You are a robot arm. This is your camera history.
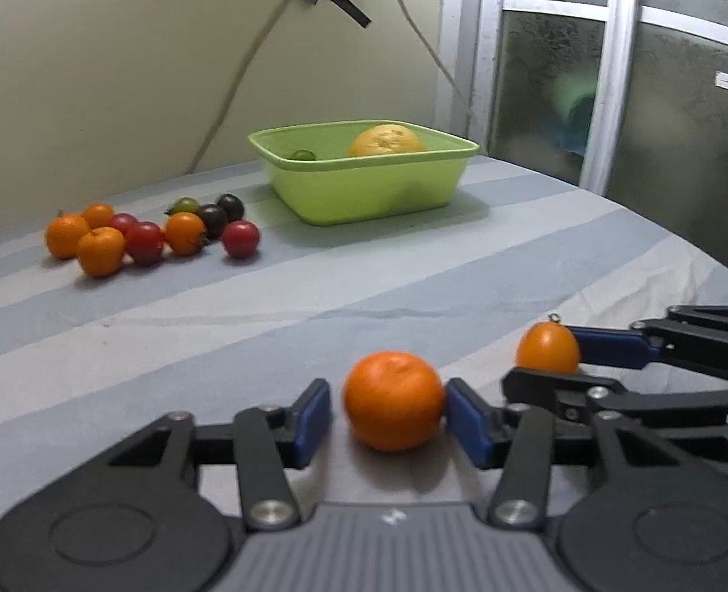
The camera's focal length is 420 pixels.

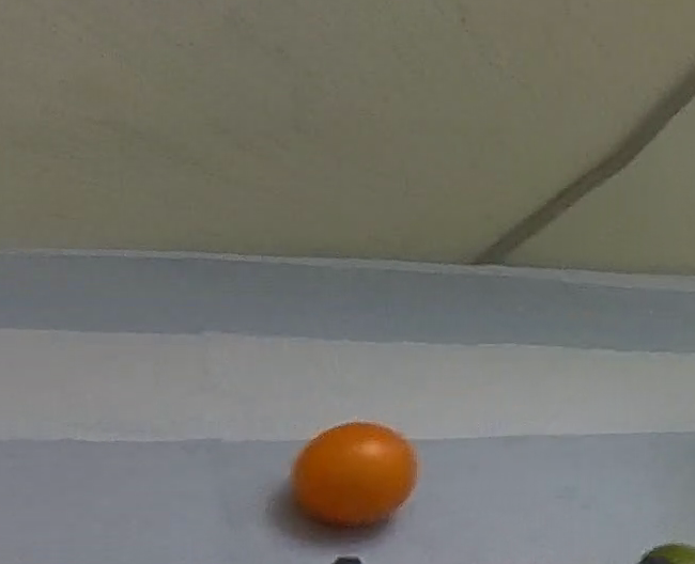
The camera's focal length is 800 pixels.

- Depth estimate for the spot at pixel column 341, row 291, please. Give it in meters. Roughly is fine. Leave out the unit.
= 0.32
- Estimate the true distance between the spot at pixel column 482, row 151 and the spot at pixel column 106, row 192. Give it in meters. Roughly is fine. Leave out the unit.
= 0.16
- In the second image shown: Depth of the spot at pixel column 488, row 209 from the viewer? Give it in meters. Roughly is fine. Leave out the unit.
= 0.37
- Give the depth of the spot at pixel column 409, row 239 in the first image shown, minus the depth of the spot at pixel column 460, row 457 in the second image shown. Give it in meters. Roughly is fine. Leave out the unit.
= 0.07
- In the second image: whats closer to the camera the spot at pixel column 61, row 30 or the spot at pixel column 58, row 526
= spot at pixel column 58, row 526
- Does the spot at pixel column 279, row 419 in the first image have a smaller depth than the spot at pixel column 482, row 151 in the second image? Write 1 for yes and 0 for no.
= 1
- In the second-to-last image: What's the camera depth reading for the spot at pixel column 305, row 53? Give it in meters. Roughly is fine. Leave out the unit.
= 0.49
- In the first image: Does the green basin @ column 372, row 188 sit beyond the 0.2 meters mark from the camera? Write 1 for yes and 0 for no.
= 1
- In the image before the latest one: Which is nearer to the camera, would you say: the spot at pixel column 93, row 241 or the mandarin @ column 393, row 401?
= mandarin @ column 393, row 401
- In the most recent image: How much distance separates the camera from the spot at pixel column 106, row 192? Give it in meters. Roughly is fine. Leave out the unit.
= 0.31
